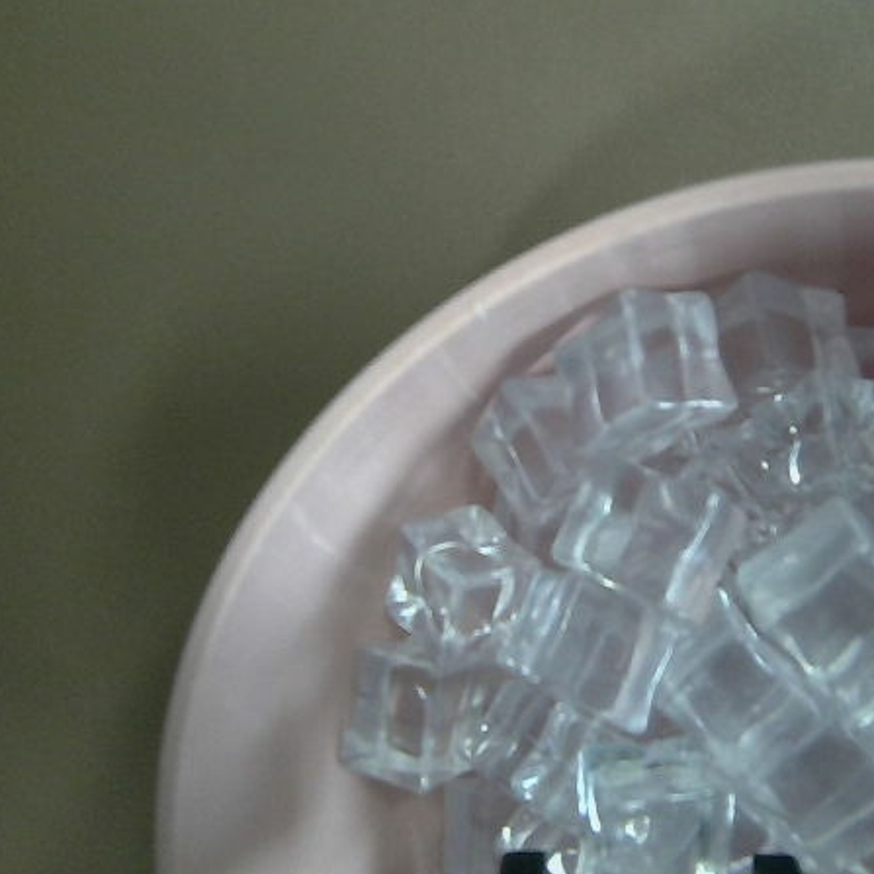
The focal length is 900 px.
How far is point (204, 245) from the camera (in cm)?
21.3
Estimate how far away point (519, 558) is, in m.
0.162
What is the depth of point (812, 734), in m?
0.157
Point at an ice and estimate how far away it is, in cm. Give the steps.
Location: (657, 534)
Edge pixels: (576, 497), (723, 565)
Apparent size = √((723 - 576)² + (565 - 497)²) = 162 px
Actual size ≈ 2.8 cm
Distance from the camera = focal length · actual size / apparent size = 900 · 2.8 / 162 = 15.6 cm
